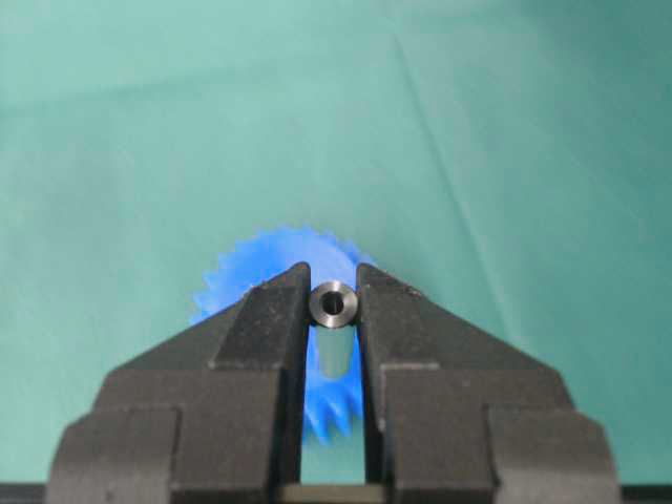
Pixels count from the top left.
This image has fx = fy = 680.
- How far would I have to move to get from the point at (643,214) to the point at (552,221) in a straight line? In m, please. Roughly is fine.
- 0.04 metres
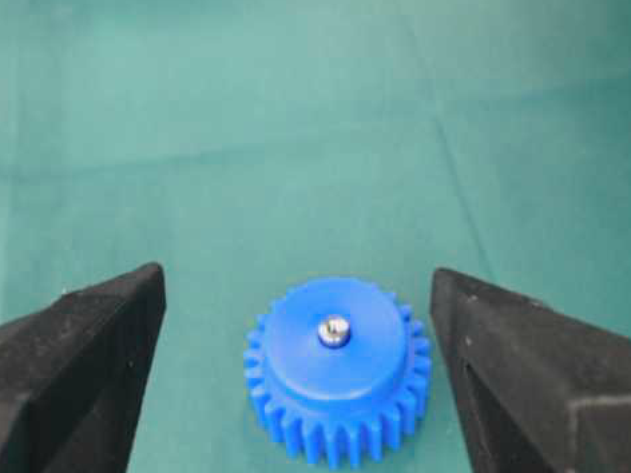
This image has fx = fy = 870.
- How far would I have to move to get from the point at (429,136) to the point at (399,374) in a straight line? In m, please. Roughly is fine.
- 0.17 metres
